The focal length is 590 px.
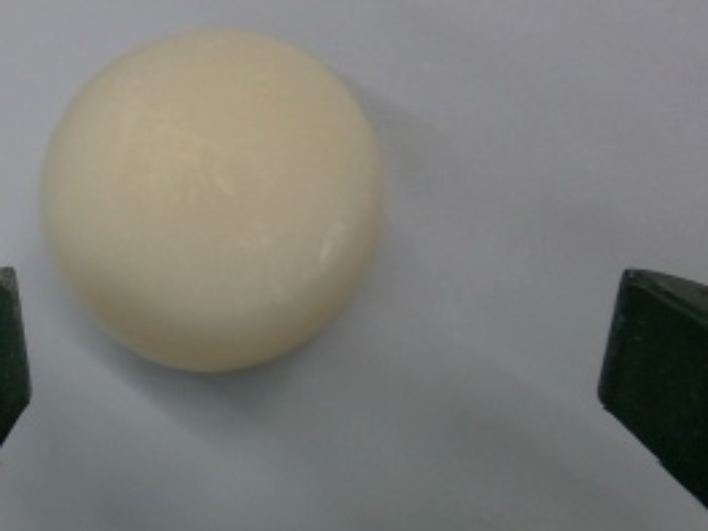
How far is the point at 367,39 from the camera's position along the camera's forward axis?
148mm

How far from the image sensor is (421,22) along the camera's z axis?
0.492 feet

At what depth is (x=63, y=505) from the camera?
0.376 feet

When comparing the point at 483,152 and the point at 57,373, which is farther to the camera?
the point at 483,152

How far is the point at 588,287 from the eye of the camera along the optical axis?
135 millimetres

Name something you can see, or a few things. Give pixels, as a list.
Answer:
- ball [216, 198]

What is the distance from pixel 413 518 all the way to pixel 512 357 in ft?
0.128

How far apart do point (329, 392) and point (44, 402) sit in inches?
2.45

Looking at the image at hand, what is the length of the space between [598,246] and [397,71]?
0.202ft

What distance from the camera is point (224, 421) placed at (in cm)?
12.2

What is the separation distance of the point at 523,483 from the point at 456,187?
6.4 centimetres

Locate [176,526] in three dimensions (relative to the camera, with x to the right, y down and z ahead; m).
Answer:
(-0.036, 0.053, 0.116)

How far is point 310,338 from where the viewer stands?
0.418 ft

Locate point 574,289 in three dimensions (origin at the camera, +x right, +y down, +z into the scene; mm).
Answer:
(47, 5, 134)

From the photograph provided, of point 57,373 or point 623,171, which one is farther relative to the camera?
point 623,171

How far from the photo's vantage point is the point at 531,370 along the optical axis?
12.9cm

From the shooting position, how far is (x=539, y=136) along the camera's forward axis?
0.144 meters
